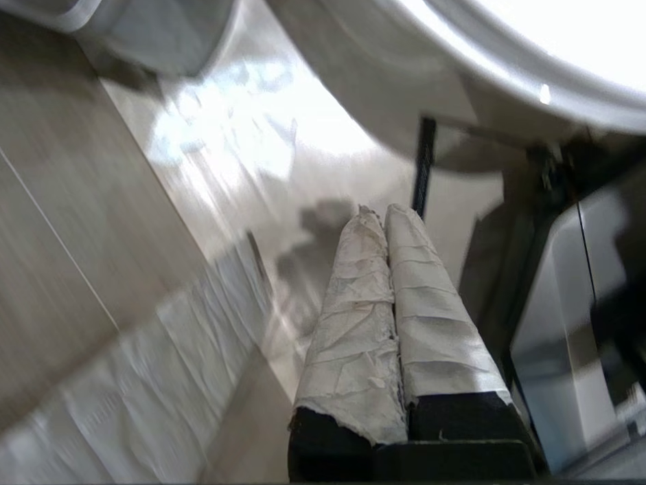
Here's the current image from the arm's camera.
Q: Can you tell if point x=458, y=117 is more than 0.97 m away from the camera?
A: no
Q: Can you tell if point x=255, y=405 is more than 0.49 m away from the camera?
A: yes
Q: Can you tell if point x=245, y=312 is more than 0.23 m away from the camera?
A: yes
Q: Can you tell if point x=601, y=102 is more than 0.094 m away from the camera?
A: yes
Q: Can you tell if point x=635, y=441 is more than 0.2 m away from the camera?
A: yes
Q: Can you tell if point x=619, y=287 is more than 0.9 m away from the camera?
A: no
